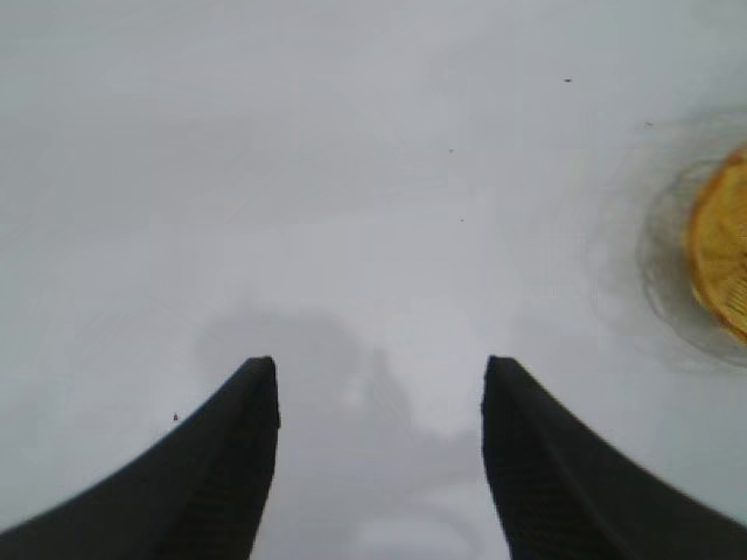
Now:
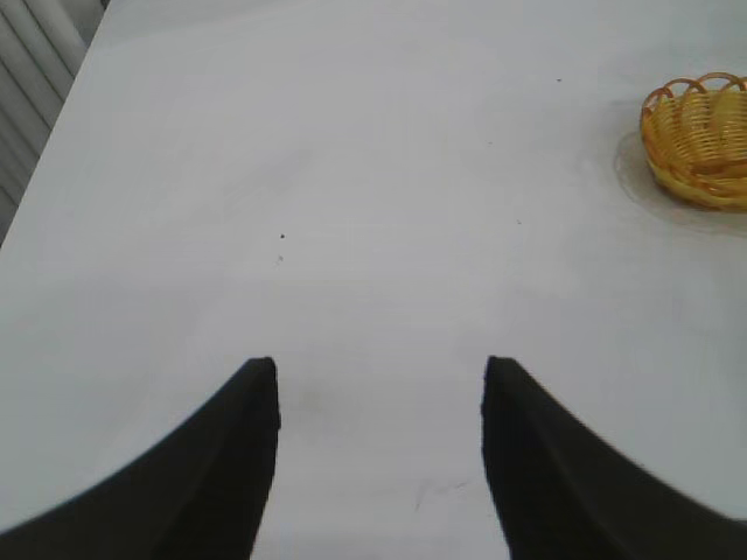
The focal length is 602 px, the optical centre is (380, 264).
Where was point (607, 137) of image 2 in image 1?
[630, 197]
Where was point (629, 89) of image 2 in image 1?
[667, 96]
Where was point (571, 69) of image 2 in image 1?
[583, 59]
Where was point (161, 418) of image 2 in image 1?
out of view
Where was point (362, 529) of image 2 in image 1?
out of view
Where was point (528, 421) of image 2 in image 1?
on the gripper
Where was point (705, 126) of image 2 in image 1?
out of view
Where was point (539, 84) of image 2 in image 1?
[536, 95]
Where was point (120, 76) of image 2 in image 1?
out of view
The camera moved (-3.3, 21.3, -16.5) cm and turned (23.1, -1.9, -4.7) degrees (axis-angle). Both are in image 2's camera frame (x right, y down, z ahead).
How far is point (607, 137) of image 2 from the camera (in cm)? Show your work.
In image 1: (630, 197)
Lens distortion: small
Without the rotation = (630, 197) rotated by (-23.1, 1.9, 4.7) degrees = (660, 469)
Shift in y = 469 - 137 = 332 px
Pixels from centre = 469 - 264 = 205 px
Depth = (focal length · move down - pixels from centre · move ahead) / shift = (602 · 21.3 - 205 · (-16.5)) / 332 = (12822.6 - (-3382.5)) / 332 = 16205.1 / 332 = 48.8 cm
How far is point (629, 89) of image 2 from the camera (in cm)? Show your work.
In image 1: (667, 96)
Lens distortion: small
Without the rotation = (667, 96) rotated by (-23.1, 1.9, 4.7) degrees = (688, 367)
Shift in y = 367 - 89 = 278 px
Pixels from centre = 367 - 264 = 103 px
Depth = (focal length · move down - pixels from centre · move ahead) / shift = (602 · 21.3 - 103 · (-16.5)) / 278 = (12822.6 - (-1699.5)) / 278 = 14522.1 / 278 = 52.2 cm
